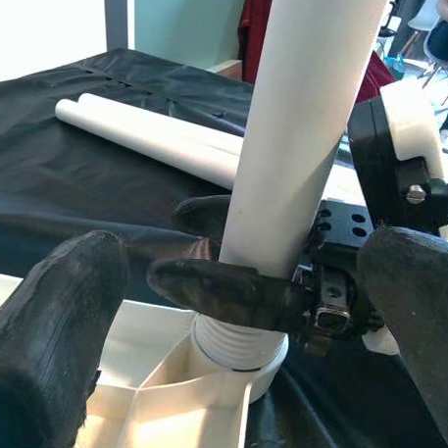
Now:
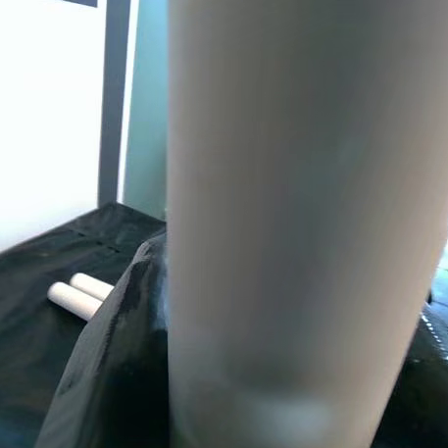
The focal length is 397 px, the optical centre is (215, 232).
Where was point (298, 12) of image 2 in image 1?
out of view
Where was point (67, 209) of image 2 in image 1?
[71, 48]
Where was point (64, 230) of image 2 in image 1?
[70, 68]
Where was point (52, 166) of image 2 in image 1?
out of view
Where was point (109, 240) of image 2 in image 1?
[119, 77]
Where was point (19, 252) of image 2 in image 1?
[22, 82]
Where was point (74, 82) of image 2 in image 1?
out of view
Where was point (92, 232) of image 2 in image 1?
[101, 70]
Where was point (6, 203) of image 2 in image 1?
[2, 24]
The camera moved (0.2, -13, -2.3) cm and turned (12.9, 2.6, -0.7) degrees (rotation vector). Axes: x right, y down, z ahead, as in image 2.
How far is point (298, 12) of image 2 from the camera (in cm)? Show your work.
In image 1: out of view, so can't triangulate
Depth ≈ 4.2 cm
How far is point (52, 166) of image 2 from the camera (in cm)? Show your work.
In image 1: out of view, so can't triangulate
Depth ≈ 73.0 cm
